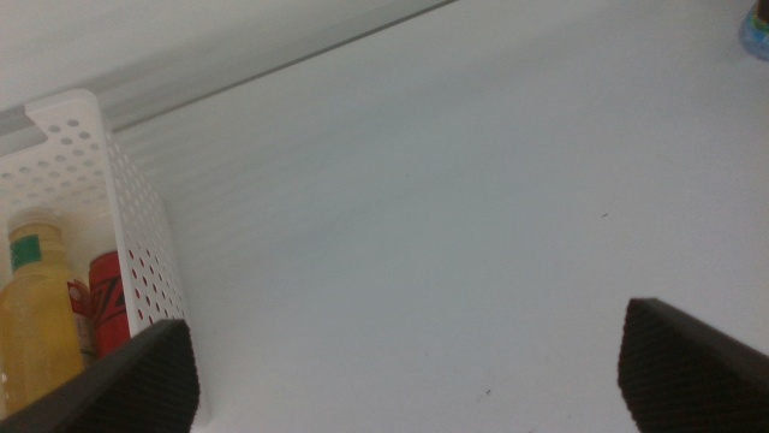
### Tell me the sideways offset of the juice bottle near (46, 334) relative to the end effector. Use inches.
10.1 inches left

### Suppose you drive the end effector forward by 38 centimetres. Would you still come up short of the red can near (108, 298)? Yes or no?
no

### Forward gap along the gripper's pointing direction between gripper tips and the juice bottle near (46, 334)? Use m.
about 0.252 metres

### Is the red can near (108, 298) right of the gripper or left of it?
left

